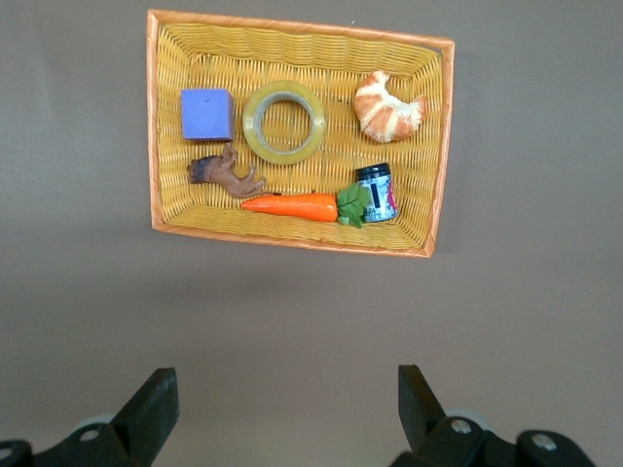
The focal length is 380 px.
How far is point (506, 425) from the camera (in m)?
0.634
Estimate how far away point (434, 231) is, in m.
0.521
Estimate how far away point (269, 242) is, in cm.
52.5
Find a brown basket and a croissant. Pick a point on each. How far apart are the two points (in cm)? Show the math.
Brown basket: at (237, 53), depth: about 52.6 cm
Croissant: at (387, 119), depth: about 50.5 cm
Offset across the image: about 23.0 cm
Depth offset = 52.6 - 50.5 = 2.1 cm
Total distance = sqrt(offset across the image^2 + depth offset^2) = sqrt(23.0^2 + 2.1^2) = 23.1 cm
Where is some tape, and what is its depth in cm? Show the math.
Position in the image: (277, 91)
Edge pixels: (283, 81), (283, 163)
Apparent span = 163 - 81 = 82 px
Physical span: about 10.9 cm
Depth = focal length * physical span / apparent span = 380 * 10.9 / 82 = 50.5 cm
